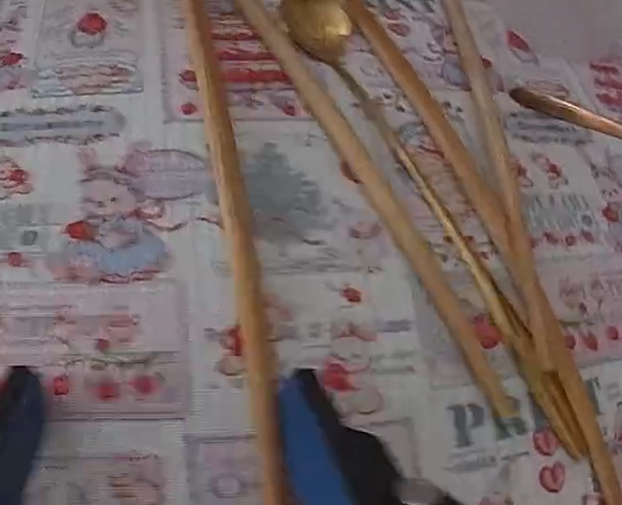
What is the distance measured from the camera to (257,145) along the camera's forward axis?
6.64 inches

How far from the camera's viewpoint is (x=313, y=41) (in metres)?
0.190

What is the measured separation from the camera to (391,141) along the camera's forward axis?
0.593ft

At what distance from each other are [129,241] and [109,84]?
0.196ft

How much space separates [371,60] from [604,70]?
12.8 centimetres

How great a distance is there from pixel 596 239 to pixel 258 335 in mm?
122

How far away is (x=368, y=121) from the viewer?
18.4 centimetres

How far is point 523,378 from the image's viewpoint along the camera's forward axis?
0.149 meters

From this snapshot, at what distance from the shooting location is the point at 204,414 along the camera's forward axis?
0.126 m

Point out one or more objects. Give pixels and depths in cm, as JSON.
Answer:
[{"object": "gold spoon", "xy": [315, 24], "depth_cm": 19.1}]

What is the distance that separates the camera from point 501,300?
6.27 inches

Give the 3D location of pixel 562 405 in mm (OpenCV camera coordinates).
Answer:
(71, 41, 145)

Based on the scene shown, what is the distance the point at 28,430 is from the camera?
3.80 inches

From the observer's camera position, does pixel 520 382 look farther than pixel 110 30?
No

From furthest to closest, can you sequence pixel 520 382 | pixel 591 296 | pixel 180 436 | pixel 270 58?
pixel 270 58
pixel 591 296
pixel 520 382
pixel 180 436

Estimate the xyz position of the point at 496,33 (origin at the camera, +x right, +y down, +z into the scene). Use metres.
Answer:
(0.085, -0.092, 0.231)

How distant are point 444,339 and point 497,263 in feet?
0.107

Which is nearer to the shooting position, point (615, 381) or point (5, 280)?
point (5, 280)
